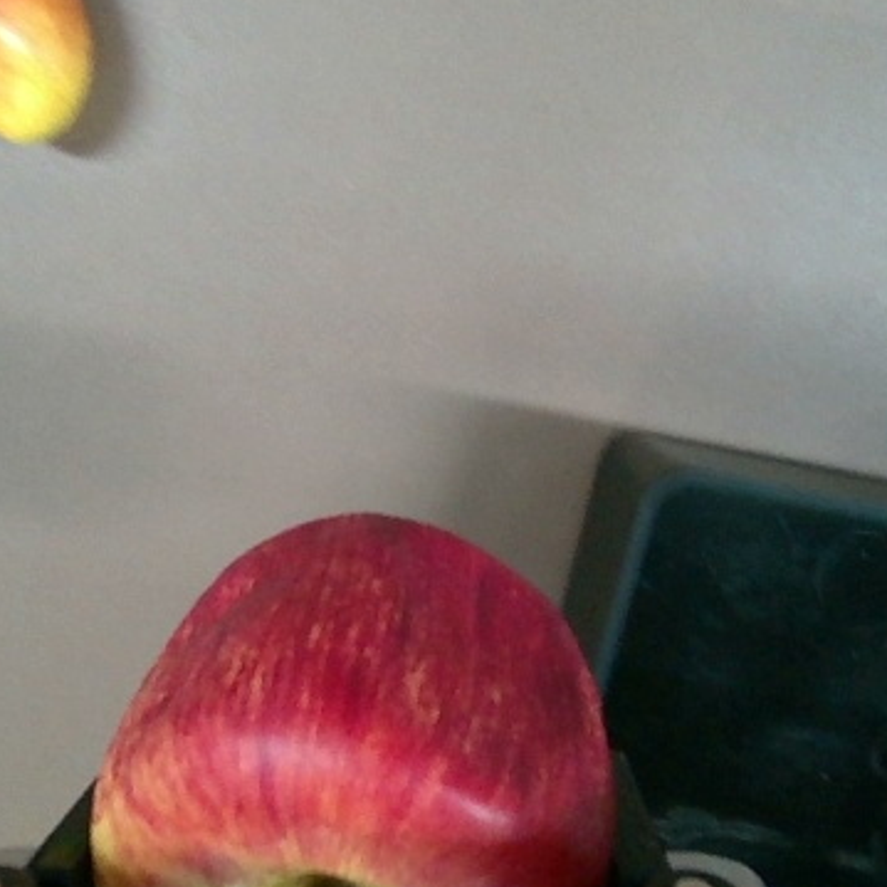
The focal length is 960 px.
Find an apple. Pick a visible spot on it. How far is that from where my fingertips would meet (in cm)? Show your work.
Where the fingertips would meet: at (367, 822), depth ≈ 16.4 cm
Apple: at (352, 821), depth ≈ 10.7 cm
Ahead = object depth - fingertip depth = 10.7 - 16.4 = -5.7 cm
Right of the fingertips ≈ 0.2 cm
Down from the fingertips ≈ -2.2 cm
Total distance = √(ahead² + right² + down²) = √((-5.7)² + 0.2² + (-2.2)²) = 6.1 cm
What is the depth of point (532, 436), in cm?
36.8
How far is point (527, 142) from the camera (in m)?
0.340
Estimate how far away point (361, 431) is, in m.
0.367
